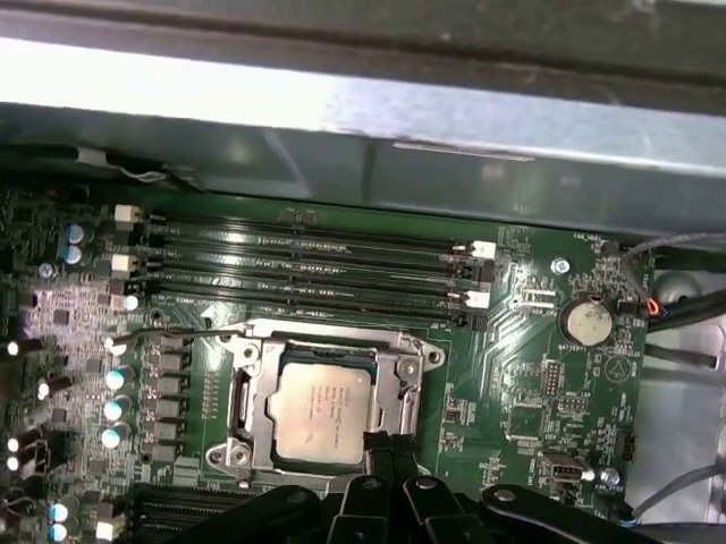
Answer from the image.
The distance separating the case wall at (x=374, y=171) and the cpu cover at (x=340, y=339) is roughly 3.7in.
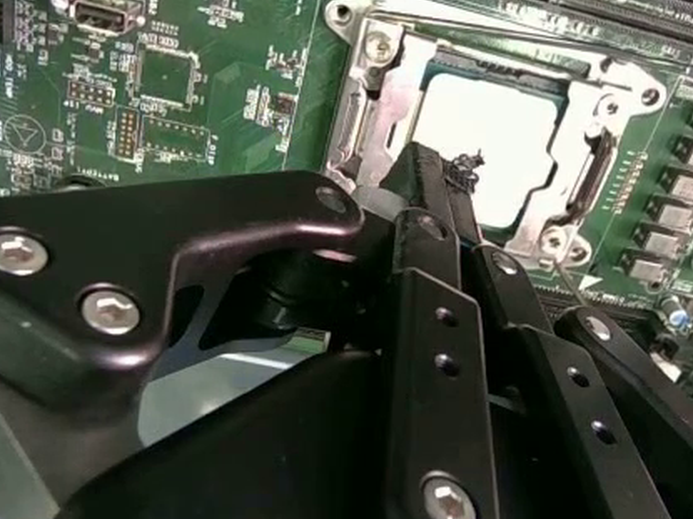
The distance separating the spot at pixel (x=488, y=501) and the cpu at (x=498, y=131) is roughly 5.5in.
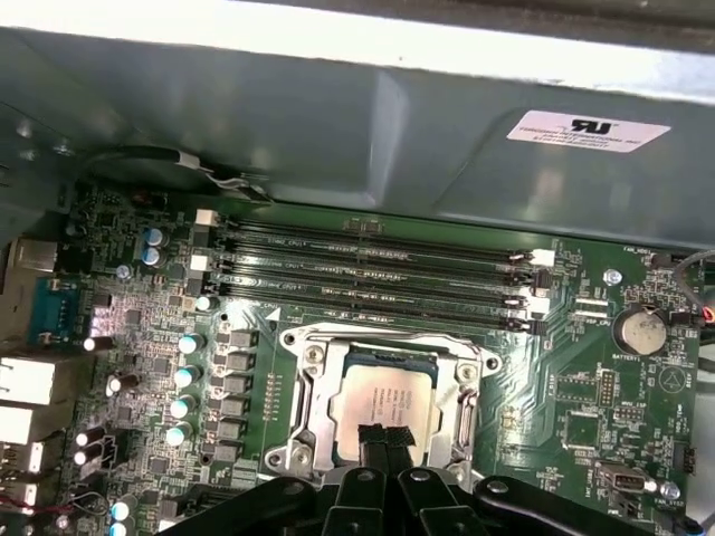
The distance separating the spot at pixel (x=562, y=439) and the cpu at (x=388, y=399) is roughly 3.3in.
